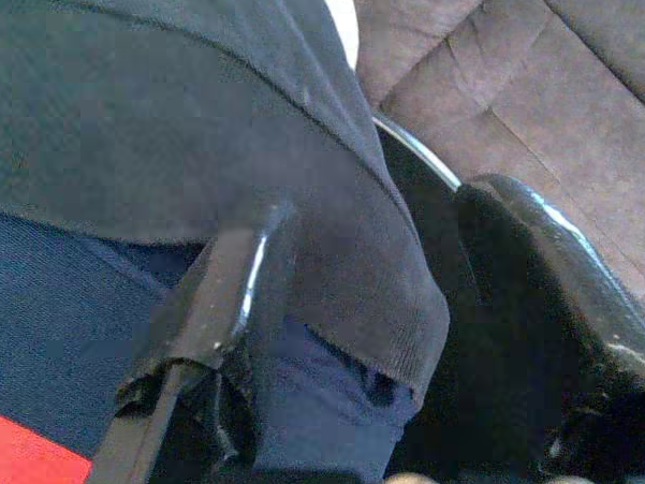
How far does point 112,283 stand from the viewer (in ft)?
0.324

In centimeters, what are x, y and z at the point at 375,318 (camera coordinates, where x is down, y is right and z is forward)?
(2.2, 1.5, 12.9)

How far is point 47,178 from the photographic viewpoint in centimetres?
8.9

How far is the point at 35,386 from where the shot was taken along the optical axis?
89 millimetres

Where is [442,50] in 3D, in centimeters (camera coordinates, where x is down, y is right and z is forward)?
(-34.9, 21.9, 78.4)

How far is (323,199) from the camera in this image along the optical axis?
0.121m

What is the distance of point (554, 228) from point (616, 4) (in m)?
0.842

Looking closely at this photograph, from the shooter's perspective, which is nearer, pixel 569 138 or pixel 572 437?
pixel 572 437

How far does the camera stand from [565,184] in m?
0.751

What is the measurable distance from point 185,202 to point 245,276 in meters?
0.043

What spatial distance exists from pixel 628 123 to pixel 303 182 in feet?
2.644

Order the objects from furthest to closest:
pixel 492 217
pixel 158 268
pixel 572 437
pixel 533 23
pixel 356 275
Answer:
1. pixel 533 23
2. pixel 356 275
3. pixel 158 268
4. pixel 492 217
5. pixel 572 437

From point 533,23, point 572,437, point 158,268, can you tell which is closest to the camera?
point 572,437

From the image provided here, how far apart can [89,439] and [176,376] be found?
0.051 metres

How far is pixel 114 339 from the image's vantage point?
98 millimetres

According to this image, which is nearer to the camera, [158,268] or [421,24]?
[158,268]

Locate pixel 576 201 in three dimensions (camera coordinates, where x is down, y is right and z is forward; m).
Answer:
(-0.071, 0.441, 0.751)

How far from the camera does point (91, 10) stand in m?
0.090

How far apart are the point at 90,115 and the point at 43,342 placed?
0.162 ft

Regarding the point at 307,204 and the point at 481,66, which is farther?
the point at 481,66

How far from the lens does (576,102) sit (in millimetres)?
728

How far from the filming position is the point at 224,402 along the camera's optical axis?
0.064 m

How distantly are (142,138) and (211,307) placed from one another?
53 millimetres
